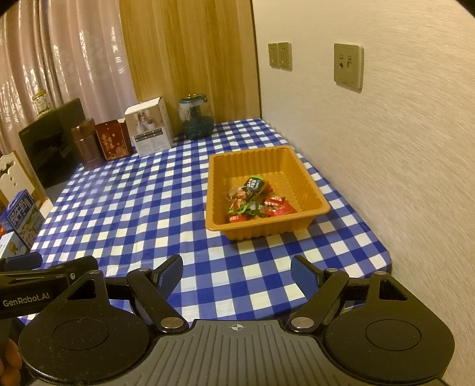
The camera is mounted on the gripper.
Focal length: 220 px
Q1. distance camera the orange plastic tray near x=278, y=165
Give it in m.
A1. ~0.570 m

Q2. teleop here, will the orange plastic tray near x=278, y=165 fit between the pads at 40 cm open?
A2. yes

